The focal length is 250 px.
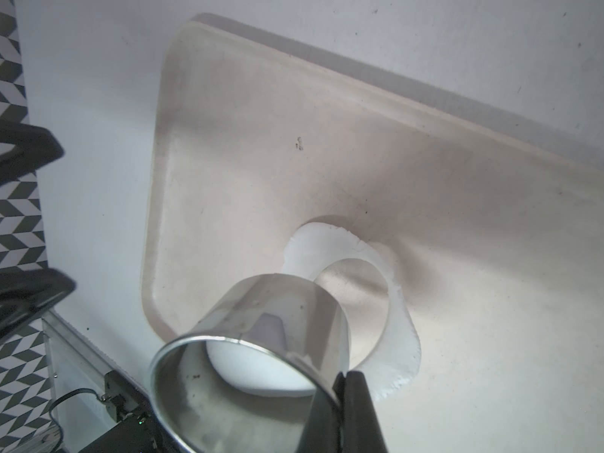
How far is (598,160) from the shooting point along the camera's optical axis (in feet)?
0.331

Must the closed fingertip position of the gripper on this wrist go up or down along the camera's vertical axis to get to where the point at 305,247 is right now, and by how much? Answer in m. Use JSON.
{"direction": "up", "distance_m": 0.040}

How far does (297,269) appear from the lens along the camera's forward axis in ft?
0.587

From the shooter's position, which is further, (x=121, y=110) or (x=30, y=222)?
(x=30, y=222)

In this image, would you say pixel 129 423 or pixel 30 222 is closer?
pixel 129 423

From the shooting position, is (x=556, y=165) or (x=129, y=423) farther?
(x=129, y=423)

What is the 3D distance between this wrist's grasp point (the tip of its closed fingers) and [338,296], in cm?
7.7

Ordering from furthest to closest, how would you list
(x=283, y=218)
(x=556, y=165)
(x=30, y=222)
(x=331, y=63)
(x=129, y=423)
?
(x=30, y=222) → (x=129, y=423) → (x=283, y=218) → (x=331, y=63) → (x=556, y=165)

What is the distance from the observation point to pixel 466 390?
0.462ft

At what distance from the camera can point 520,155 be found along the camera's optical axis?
0.113 meters

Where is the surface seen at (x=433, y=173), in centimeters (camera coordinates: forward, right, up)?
(13.1, 7.0, 2.6)

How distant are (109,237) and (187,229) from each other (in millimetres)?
139

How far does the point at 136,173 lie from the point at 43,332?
1.493ft

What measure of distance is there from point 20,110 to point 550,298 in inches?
20.92

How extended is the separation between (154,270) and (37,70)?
24.7cm

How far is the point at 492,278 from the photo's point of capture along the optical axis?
0.412ft

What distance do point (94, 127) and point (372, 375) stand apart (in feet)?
1.089

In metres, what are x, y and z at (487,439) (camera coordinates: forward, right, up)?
(0.140, 0.109, -0.117)

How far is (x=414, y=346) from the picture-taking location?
0.493 ft

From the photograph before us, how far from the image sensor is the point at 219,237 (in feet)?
0.696

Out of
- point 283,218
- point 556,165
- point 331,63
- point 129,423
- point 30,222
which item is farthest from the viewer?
point 30,222

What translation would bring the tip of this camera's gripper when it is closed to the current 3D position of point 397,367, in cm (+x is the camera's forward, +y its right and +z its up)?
(6.4, 5.0, -3.1)

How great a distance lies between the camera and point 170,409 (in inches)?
4.01

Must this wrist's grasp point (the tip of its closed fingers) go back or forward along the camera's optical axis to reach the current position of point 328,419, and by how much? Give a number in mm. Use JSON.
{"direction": "back", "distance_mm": 24}

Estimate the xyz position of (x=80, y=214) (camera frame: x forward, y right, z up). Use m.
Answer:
(0.324, -0.266, 0.012)

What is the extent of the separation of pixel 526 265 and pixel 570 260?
0.016 meters

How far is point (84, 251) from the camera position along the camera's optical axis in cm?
34.0
